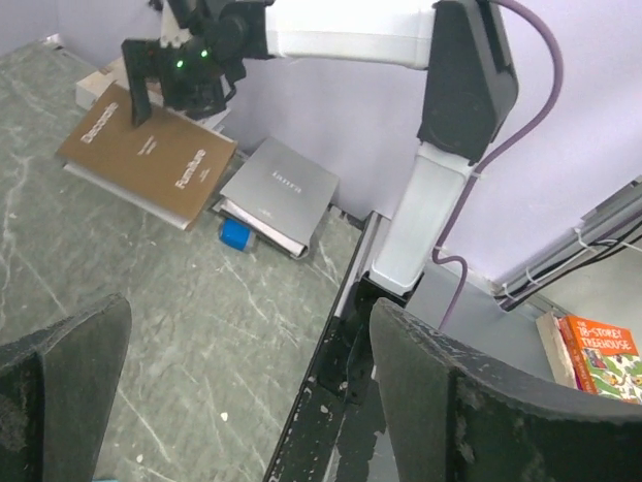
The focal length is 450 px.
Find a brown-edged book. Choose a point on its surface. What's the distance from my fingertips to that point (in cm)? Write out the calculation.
Where the fingertips would meet: at (248, 302), depth: about 14.9 cm
Brown-edged book: at (157, 162), depth: about 66.9 cm
Forward = object depth - fingertip depth = 66.9 - 14.9 = 52.0 cm
Right of the fingertips: about -15.9 cm
Down from the fingertips: about -14.9 cm
Straight-line distance = sqrt(forward^2 + right^2 + down^2) = sqrt(52.0^2 + (-15.9)^2 + (-14.9)^2) = 56.4 cm
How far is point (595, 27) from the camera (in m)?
0.543
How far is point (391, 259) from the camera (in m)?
0.536
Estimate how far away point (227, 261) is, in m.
0.675
